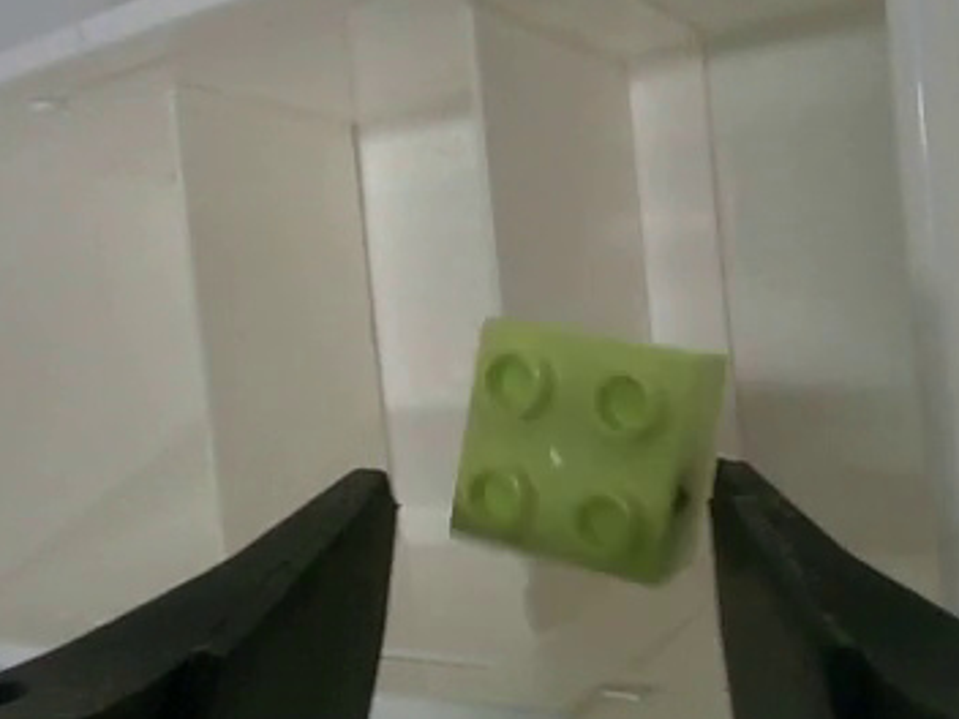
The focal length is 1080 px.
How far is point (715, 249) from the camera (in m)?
0.250
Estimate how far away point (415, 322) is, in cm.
29.6
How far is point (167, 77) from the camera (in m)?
0.243
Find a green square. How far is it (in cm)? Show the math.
Location: (587, 467)
Edge pixels: (467, 433), (709, 473)
Size in pixels = sqrt((709 - 467)^2 + (473 - 433)^2) = 245 px
Real size ≈ 3.3 cm
Depth = focal length * real size / size in pixels = 1080 * 3.3 / 245 = 14.5 cm
